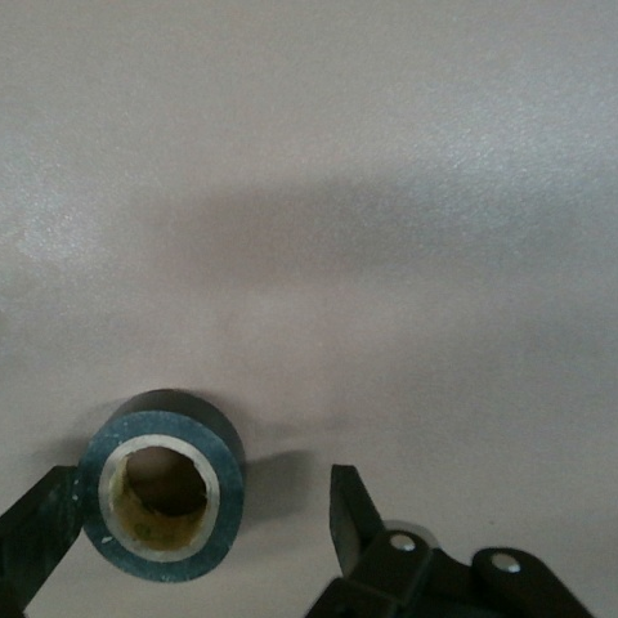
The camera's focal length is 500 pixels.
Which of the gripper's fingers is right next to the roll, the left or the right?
The left finger
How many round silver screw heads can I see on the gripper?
Two
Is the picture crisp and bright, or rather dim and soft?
Rather dim and soft
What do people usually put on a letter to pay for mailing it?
A postage stamp
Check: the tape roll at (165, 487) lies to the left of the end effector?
Yep.
